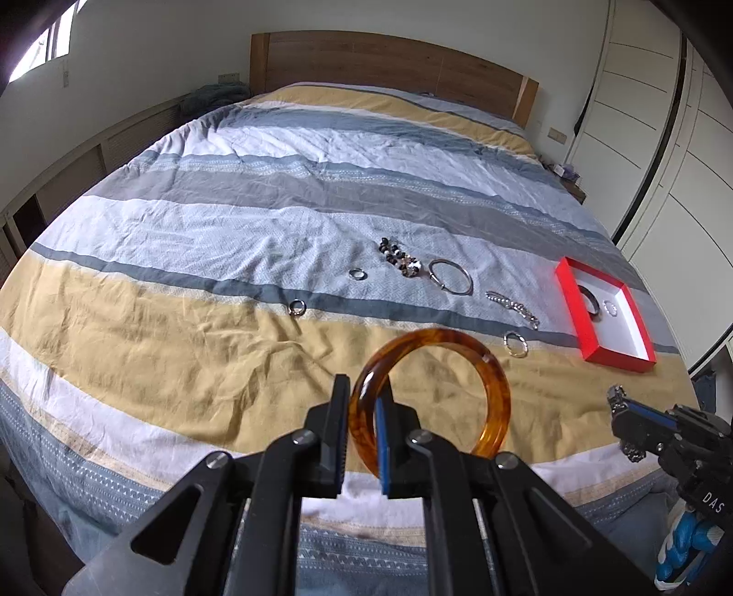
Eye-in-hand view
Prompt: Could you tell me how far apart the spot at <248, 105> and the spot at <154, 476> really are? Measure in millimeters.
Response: 1501 mm.

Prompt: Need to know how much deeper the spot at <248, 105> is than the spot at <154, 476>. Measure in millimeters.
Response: 878 mm.

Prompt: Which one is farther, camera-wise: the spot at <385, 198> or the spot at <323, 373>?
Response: The spot at <385, 198>.

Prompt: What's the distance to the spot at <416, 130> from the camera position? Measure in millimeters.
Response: 965 mm.

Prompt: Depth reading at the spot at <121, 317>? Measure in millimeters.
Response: 252 mm.

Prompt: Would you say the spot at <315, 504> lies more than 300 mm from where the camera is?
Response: No.

